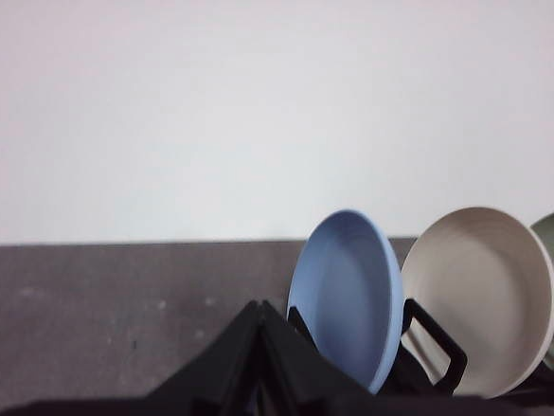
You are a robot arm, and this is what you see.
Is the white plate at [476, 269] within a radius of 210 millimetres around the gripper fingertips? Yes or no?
No

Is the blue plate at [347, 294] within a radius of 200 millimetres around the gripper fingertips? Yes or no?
No

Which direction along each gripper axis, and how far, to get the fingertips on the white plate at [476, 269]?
Right by 239 millimetres, down by 138 millimetres, forward by 324 millimetres

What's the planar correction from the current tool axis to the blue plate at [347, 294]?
Right by 90 millimetres, down by 146 millimetres

